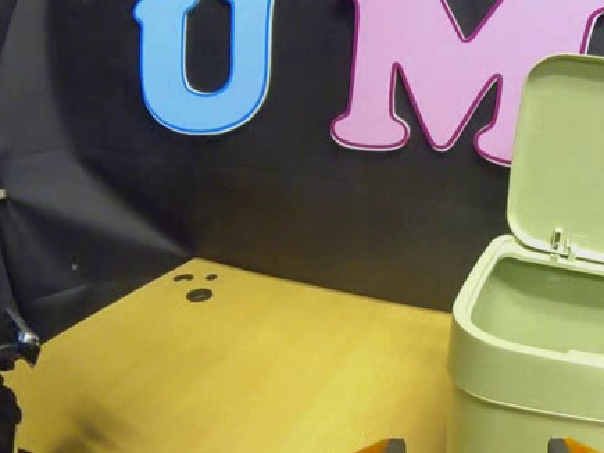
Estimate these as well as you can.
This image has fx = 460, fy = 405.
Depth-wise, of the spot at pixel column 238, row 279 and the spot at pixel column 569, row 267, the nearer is the spot at pixel column 569, row 267.
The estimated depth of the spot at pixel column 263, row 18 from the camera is 23.4 inches.
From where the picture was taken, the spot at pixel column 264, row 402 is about 21.3 inches away.
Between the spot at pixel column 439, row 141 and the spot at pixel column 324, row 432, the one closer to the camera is the spot at pixel column 324, row 432.
